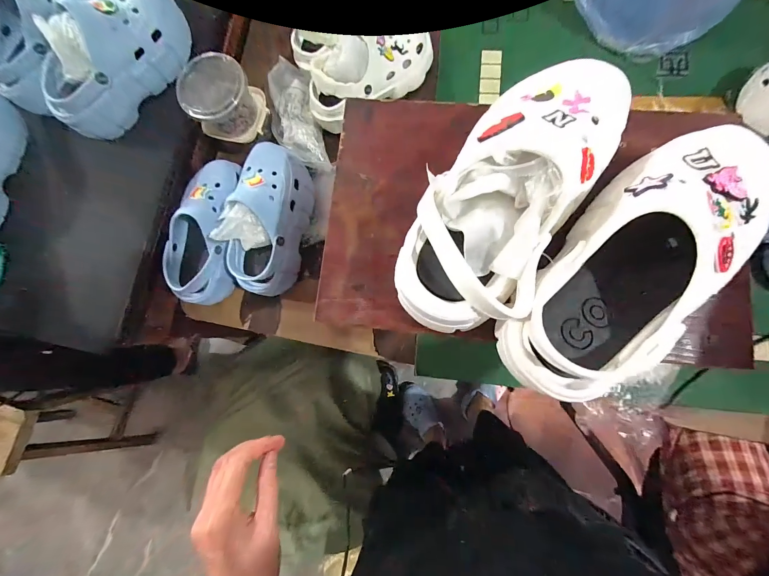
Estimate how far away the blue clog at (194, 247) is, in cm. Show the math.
Endpoints: (212, 160), (206, 305)
Physical size ~ 25.7 cm
Size in the image = sqrt((212 - 206)**2 + (305 - 160)**2) = 145 px
Focal length ~ 330 px
Depth = focal length * physical size / size in the image = 330 * 25.7 / 145 = 58.5 cm
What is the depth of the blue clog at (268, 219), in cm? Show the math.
Endpoints: (299, 159), (240, 287)
Physical size ~ 23.7 cm
Size in the image = sqrt((299 - 240)**2 + (287 - 159)**2) = 141 px
Depth = focal length * physical size / size in the image = 330 * 23.7 / 141 = 55.5 cm
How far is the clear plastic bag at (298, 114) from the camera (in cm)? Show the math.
Endpoints: (281, 56), (311, 169)
Physical size ~ 22.5 cm
Size in the image = sqrt((311 - 281)**2 + (169 - 56)**2) = 117 px
Depth = focal length * physical size / size in the image = 330 * 22.5 / 117 = 63.5 cm
